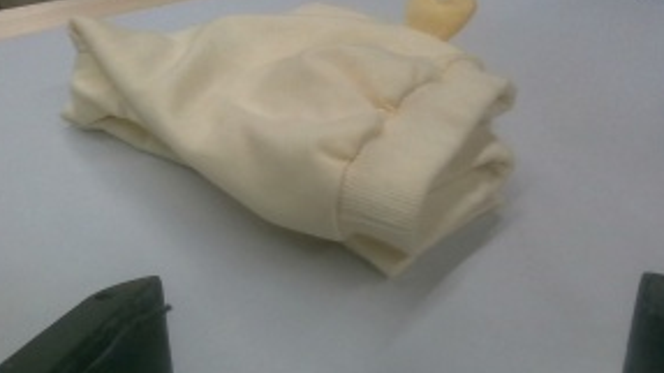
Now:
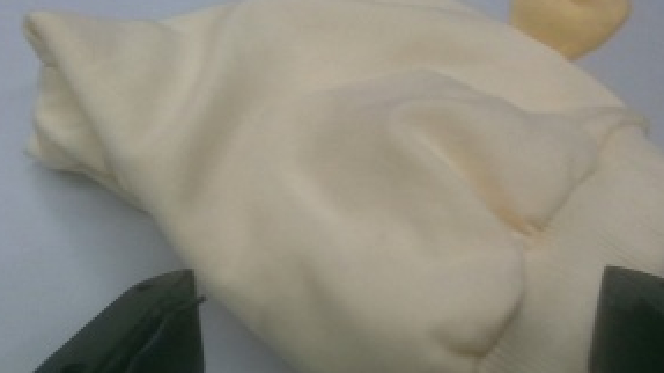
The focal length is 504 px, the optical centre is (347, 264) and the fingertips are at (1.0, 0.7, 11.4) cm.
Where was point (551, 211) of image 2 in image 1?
[402, 95]
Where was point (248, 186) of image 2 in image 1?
[215, 105]
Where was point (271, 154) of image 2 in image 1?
[232, 92]
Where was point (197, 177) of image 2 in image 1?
[181, 101]
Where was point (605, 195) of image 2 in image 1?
[439, 89]
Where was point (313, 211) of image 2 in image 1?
[255, 109]
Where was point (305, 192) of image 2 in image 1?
[251, 103]
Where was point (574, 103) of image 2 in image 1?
[432, 53]
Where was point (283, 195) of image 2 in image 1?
[237, 105]
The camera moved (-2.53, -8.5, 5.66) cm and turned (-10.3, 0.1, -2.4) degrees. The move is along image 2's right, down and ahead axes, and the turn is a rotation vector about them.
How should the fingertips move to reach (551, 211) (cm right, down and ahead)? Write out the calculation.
Match in image 1: (402, 95)
Lens distortion: small
Without the rotation = (402, 95) rotated by (10.3, -0.1, 2.4) degrees = (415, -11)
Parallax in y = -11 − 211 = -222 px
Pixels from centre = -11 − 264 = -275 px
Depth = (focal length × move down − pixels from centre × move ahead) ÷ parallax = (504 × (-8.5) − (-275) × 5.66) ÷ (-222) = (-4284 − (-1556.5)) ÷ (-222) = -2727.5 ÷ (-222) = 12.3 cm
Right of the camera = (x − centre x) × depth ÷ focal length = (551 − 347) × 12.3 ÷ 504 = 5.0 cm
Down from the camera = (y − centre y) × depth ÷ focal length = (211 − 264) × 12.3 ÷ 504 = -1.3 cm
From the fingertips = (right, down, depth) − fingertips = (5.0, -1.3, 12.3) − (1.0, 0.7, 11.4) = (4.0, -2.0, 0.9) cm
Between the fingers? no
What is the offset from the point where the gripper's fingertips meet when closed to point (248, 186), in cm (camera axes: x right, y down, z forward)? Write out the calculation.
Match in image 1: (215, 105)
Lens distortion: small
Without the rotation = (215, 105) rotated by (10.3, -0.1, 2.4) degrees = (213, -8)
Parallax in y = -8 − 186 = -194 px
Pixels from centre = -8 − 264 = -272 px
Depth = (focal length × move down − pixels from centre × move ahead) ÷ parallax = (504 × (-8.5) − (-272) × 5.66) ÷ (-194) = (-4284 − (-1539.52)) ÷ (-194) = -2744.48 ÷ (-194) = 14.1 cm
Right of the camera = (x − centre x) × depth ÷ focal length = (248 − 347) × 14.1 ÷ 504 = -2.8 cm
Down from the camera = (y − centre y) × depth ÷ focal length = (186 − 264) × 14.1 ÷ 504 = -2.2 cm
From the fingertips = (right, down, depth) − fingertips = (-2.8, -2.2, 14.1) − (1.0, 0.7, 11.4) = (-3.8, -2.9, 2.7) cm
Between the fingers? no
